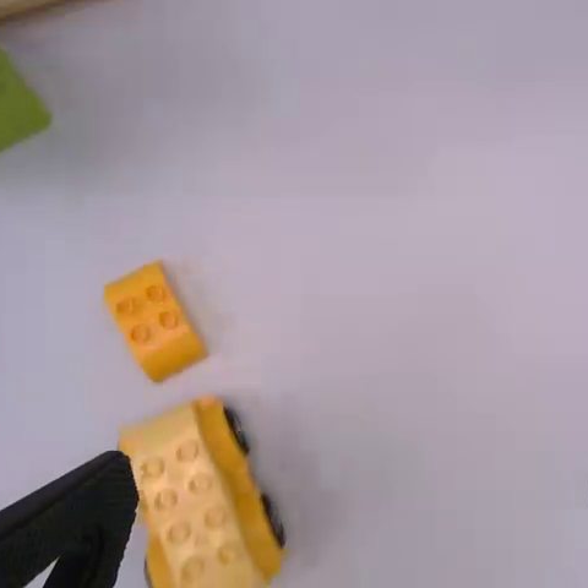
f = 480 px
What sign is the block at (161, 337)'s horizontal offset from centre if leftward counts as positive, positive or negative?

Positive.

Relative to the black wheel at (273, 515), does the gripper go toward or away from it when sliding slightly right in the camera's view?

Away from.

Which side of the black wheel is the block at (161, 337) not on, left or right?

Right.

